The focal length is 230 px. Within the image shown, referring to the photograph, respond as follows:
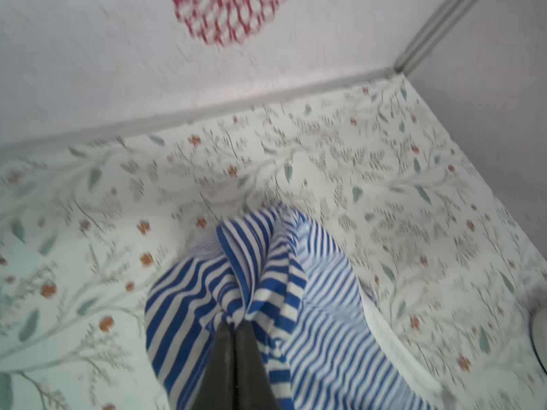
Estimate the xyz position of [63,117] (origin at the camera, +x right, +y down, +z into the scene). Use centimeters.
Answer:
(-29.0, -11.3, 27.6)

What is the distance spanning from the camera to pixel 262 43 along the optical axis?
350 mm

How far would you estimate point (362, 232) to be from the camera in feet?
1.216

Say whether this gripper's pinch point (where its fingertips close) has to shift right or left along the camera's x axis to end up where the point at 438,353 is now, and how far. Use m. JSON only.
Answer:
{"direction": "right", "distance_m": 0.228}

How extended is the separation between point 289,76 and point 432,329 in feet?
1.430

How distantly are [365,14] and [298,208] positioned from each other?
330mm

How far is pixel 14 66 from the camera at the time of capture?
0.205 meters

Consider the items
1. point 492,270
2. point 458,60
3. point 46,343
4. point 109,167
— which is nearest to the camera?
point 46,343

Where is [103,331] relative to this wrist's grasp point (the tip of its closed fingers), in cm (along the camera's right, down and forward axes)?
(-17.0, 8.0, 13.3)

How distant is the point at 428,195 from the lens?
1.431 ft

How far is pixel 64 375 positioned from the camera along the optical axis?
0.669 feet

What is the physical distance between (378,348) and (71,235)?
39.7 cm

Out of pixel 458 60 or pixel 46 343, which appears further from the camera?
pixel 458 60

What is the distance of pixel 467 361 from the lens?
1.144 feet

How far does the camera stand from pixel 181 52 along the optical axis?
29.4cm

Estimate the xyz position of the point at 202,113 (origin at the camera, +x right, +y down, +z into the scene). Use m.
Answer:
(-0.120, -0.141, 0.366)

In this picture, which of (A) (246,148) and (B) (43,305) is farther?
(A) (246,148)

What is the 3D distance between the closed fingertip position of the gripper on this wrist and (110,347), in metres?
0.226

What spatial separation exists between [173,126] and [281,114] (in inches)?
7.27

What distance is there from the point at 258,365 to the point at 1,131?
0.413 metres

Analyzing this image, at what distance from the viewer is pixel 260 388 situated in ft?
0.199

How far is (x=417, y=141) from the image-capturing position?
48.1cm

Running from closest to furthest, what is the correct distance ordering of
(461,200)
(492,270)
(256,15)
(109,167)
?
(109,167), (256,15), (492,270), (461,200)

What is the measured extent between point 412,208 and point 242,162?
289 millimetres

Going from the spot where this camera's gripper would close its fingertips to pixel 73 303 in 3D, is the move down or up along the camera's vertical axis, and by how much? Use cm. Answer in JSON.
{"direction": "down", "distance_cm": 5.3}

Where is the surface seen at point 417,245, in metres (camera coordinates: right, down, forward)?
(0.218, 0.058, 0.393)

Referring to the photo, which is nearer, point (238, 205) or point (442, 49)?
point (238, 205)
